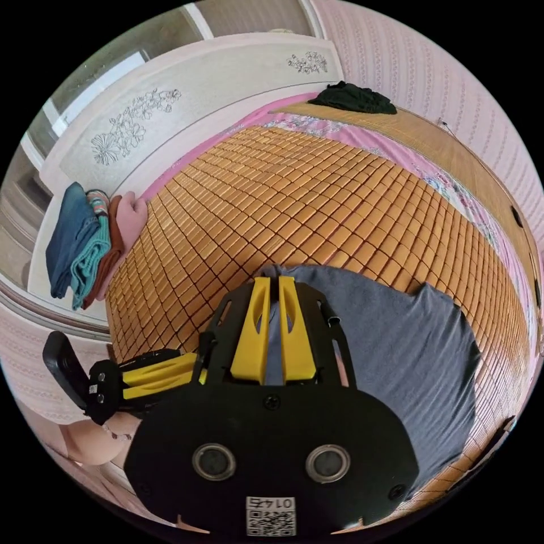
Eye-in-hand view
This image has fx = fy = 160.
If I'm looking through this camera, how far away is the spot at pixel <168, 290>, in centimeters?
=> 26.5 cm
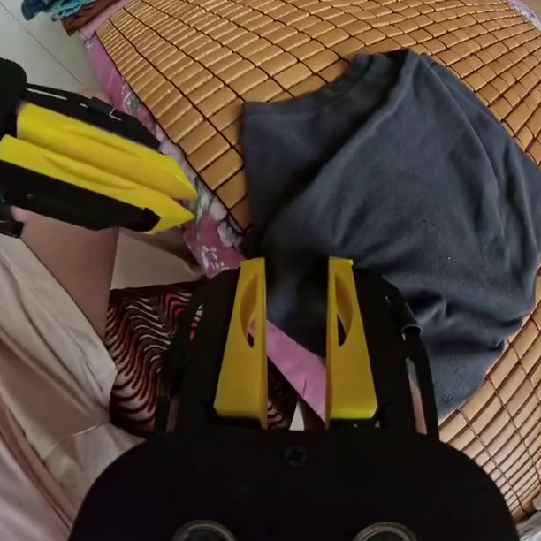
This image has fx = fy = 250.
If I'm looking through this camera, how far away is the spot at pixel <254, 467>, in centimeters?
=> 4.3 cm
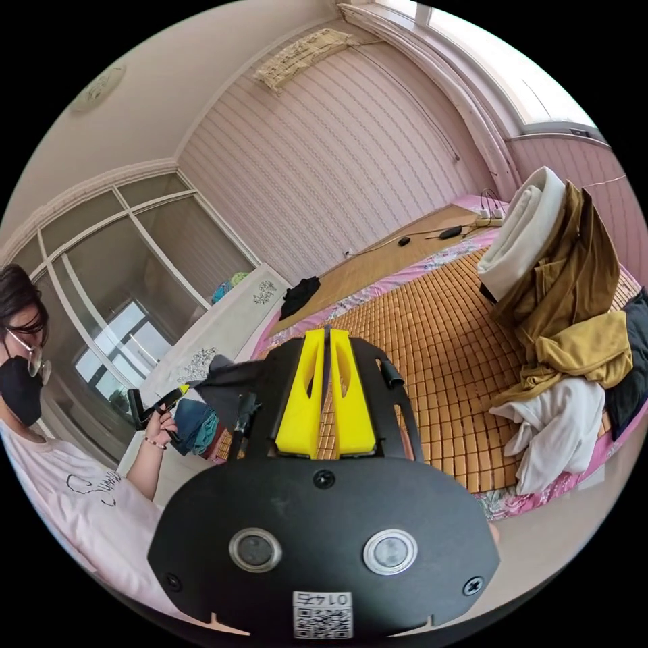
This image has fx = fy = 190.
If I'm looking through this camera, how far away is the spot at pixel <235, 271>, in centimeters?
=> 230.2 cm
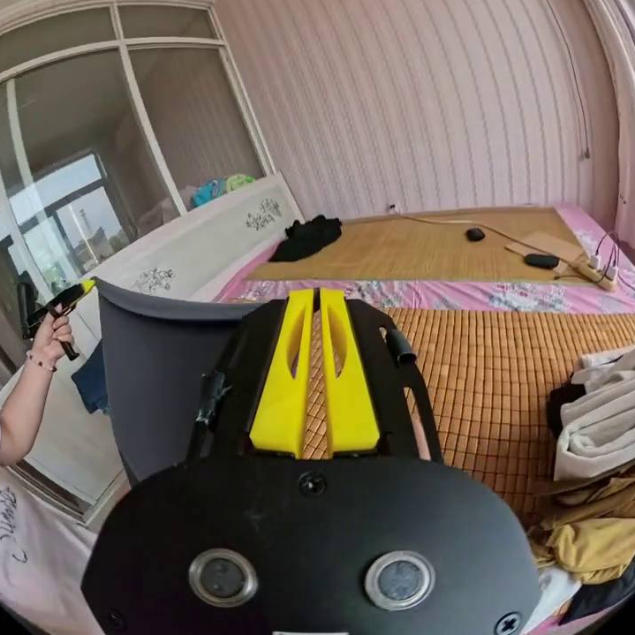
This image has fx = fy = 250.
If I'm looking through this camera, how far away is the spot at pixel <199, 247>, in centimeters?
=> 148.9 cm
